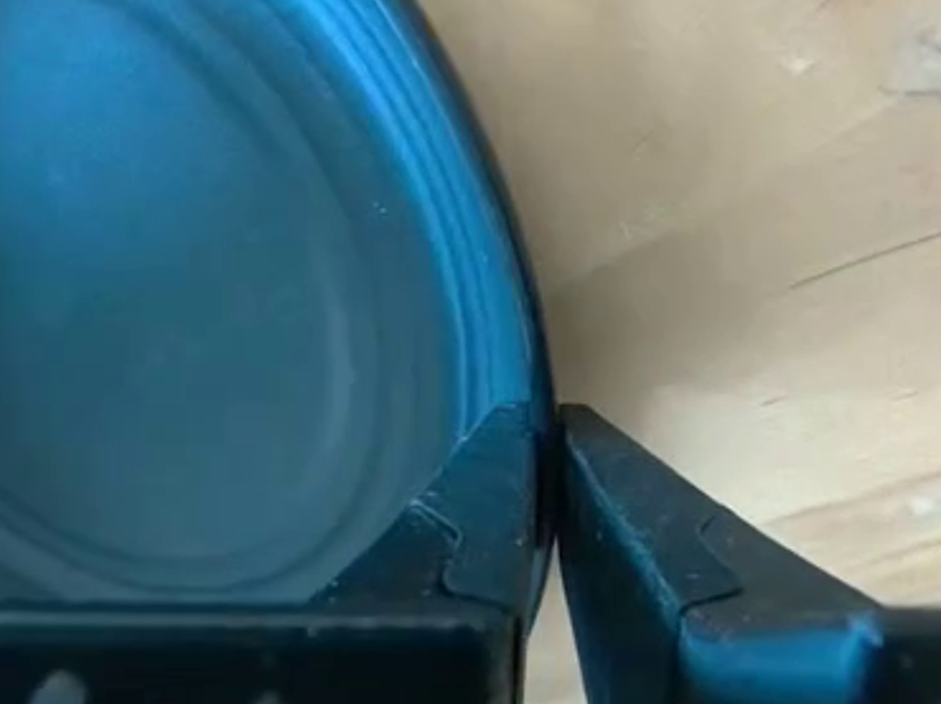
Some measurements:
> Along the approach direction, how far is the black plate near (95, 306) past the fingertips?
Approx. 4 centimeters.
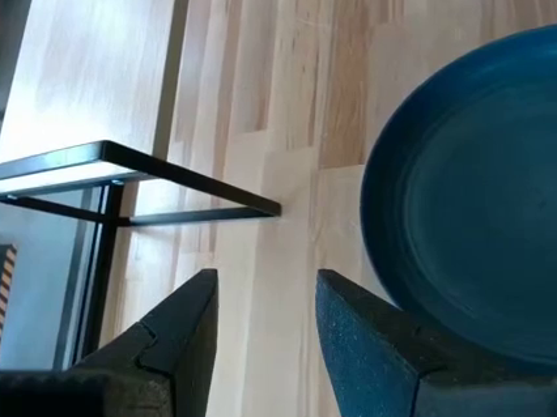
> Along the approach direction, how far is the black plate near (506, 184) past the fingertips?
Approx. 15 centimeters.
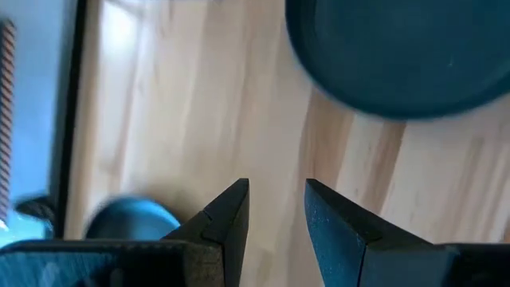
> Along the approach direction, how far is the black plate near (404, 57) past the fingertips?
Approx. 13 centimeters.
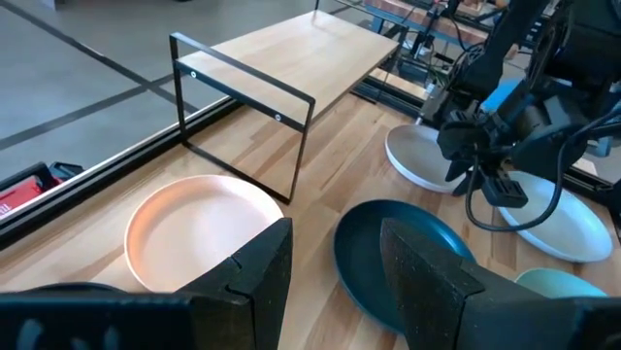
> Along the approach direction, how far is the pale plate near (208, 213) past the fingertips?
Approx. 29 centimeters.
